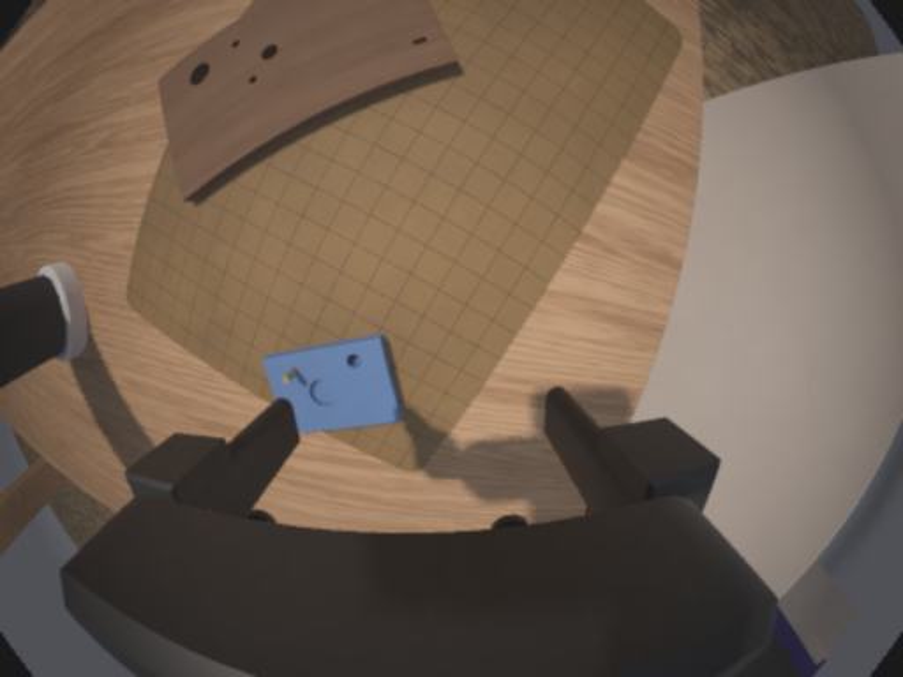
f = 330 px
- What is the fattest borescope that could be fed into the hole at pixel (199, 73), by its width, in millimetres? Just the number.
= 16
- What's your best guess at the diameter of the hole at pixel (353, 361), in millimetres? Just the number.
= 8
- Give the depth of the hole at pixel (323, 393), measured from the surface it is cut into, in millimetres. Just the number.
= 4
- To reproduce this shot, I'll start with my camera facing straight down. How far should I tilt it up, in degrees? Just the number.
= 18
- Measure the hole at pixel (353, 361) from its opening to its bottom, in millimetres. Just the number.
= 7
